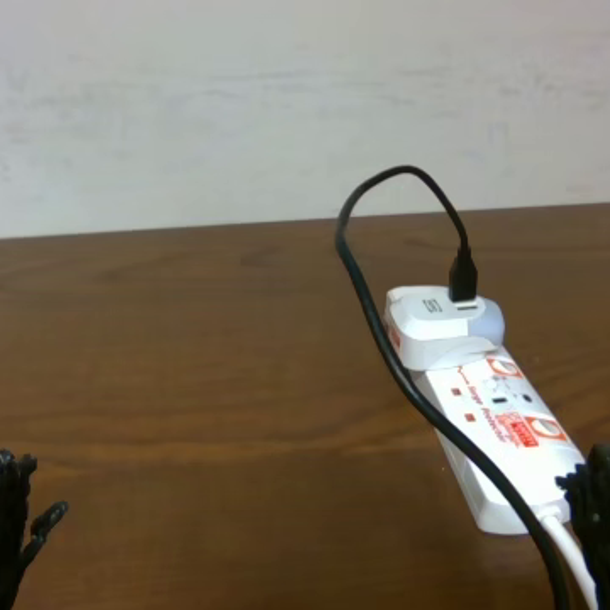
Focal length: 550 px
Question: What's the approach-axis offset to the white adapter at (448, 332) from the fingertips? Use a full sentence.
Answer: The approach depth from the fingertips to the white adapter at (448, 332) is about 22.8 cm.

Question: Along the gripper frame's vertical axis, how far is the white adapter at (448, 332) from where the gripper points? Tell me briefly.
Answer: It's 8.6 cm down.

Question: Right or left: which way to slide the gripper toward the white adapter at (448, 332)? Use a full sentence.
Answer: From the hand's current position, the white adapter at (448, 332) is to the right.

